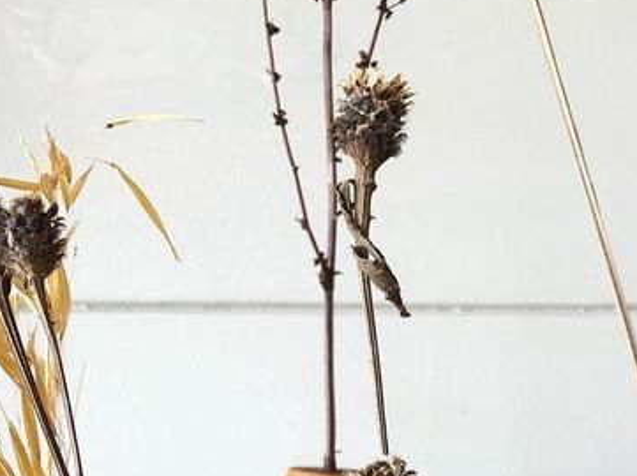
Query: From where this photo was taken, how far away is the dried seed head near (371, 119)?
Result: 24.3 inches
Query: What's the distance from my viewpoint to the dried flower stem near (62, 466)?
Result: 20.4 inches
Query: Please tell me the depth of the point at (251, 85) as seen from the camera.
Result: 32.3 inches
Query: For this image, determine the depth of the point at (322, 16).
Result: 32.1 inches
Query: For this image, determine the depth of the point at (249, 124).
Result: 32.4 inches
